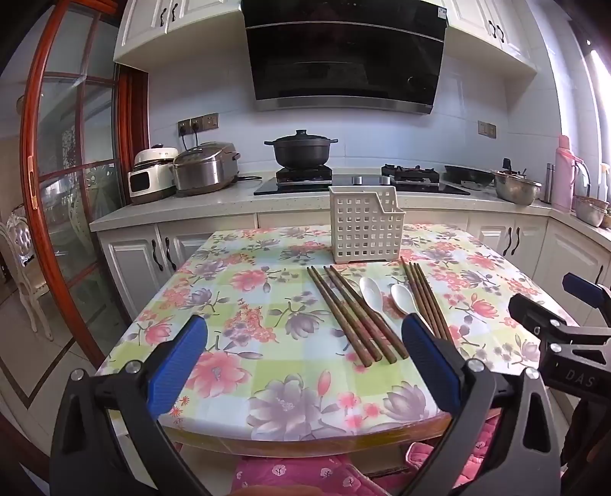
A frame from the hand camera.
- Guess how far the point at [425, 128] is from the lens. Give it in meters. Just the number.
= 1.072
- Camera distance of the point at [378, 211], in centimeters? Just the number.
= 43.0
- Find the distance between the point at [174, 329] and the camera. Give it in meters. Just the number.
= 0.307
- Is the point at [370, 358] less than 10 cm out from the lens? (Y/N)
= N
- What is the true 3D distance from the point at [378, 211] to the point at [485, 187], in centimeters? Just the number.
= 96.9
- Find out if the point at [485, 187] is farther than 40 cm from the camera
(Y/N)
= Y
